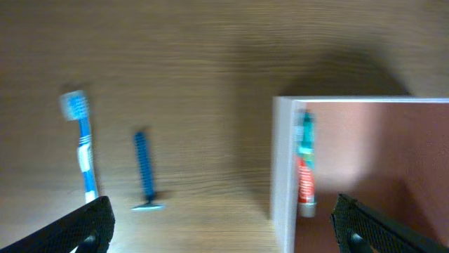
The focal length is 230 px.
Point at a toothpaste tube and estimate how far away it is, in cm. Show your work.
Location: (304, 141)
Edges: (303, 114), (306, 216)
Apparent size = sqrt((306 - 303)^2 + (216 - 114)^2) = 102 px
Actual size ≈ 14.6 cm
Distance = focal length * actual size / apparent size = 230 * 14.6 / 102 = 32.9 cm
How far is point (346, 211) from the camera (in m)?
0.086
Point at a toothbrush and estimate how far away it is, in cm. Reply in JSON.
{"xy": [74, 99], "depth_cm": 30.9}
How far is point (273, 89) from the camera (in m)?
0.310
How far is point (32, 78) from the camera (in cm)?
30.8
